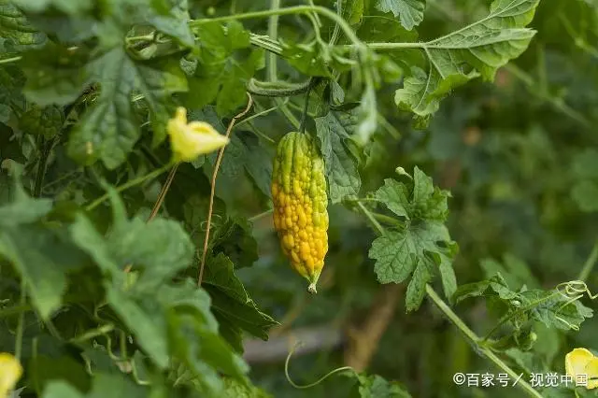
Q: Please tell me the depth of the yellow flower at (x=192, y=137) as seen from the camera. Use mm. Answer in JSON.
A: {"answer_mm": 729}
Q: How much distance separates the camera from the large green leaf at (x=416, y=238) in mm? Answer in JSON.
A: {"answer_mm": 900}
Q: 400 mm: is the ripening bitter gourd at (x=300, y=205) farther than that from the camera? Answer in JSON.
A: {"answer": true}
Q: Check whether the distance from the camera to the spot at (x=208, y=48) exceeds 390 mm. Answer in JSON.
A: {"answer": true}
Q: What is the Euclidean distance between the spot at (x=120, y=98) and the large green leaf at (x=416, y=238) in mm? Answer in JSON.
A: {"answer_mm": 259}
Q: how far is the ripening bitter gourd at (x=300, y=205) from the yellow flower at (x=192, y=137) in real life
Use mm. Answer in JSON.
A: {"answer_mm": 113}
